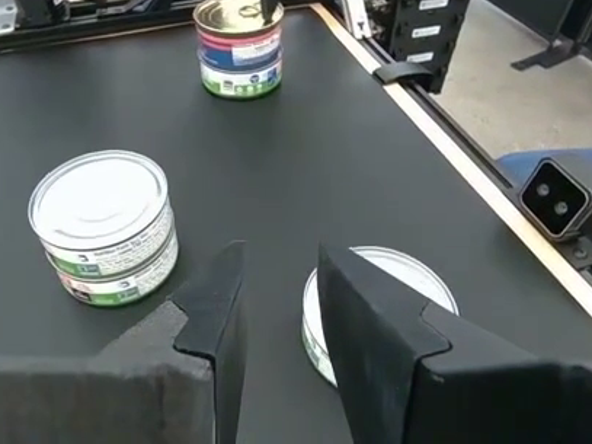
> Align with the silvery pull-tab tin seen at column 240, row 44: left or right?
left
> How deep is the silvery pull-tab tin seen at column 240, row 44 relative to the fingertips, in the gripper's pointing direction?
around 0.356 m
